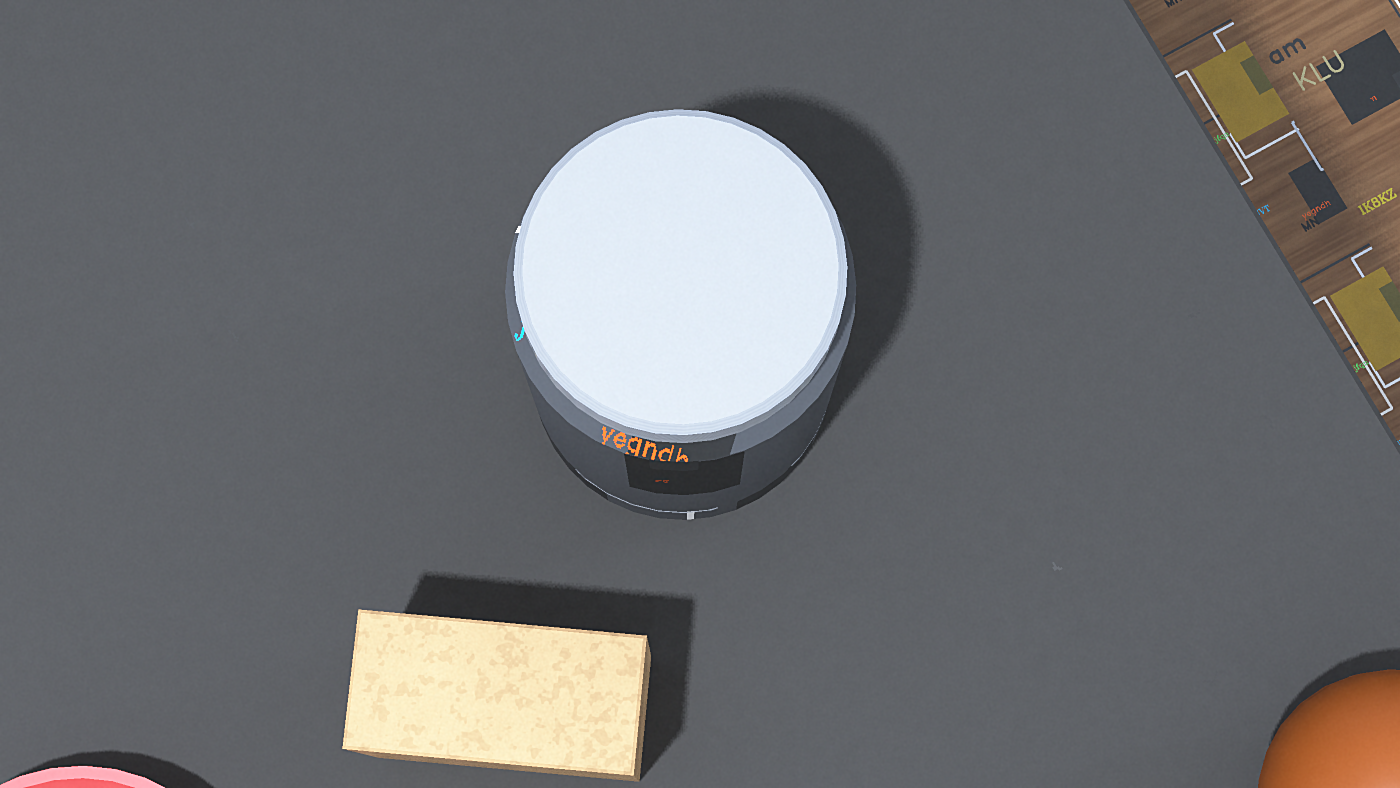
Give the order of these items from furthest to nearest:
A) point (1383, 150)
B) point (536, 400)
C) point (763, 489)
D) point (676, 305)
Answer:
1. point (1383, 150)
2. point (763, 489)
3. point (536, 400)
4. point (676, 305)

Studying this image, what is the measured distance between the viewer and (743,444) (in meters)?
0.544

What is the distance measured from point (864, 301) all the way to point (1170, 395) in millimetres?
85

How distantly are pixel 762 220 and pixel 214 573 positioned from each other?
0.199m

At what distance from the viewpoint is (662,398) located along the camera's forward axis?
52.7 centimetres

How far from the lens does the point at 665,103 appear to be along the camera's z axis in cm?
67.1

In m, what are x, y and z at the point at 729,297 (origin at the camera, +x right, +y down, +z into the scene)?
(0.006, -0.021, 0.531)

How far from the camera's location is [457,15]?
2.213 ft

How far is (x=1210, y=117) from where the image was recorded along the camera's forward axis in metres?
1.451

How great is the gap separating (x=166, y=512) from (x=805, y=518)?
6.60 inches

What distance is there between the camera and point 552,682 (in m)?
0.573

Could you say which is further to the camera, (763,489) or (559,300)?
(763,489)

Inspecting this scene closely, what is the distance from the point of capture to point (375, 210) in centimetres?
66.5

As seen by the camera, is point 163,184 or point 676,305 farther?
point 163,184

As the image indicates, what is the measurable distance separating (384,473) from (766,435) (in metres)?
0.146

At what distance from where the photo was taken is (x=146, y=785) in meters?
0.614

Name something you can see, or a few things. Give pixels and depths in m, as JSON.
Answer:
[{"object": "jar", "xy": [681, 311], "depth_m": 0.530}]

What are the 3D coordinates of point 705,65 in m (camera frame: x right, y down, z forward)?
(0.001, -0.089, 0.672)
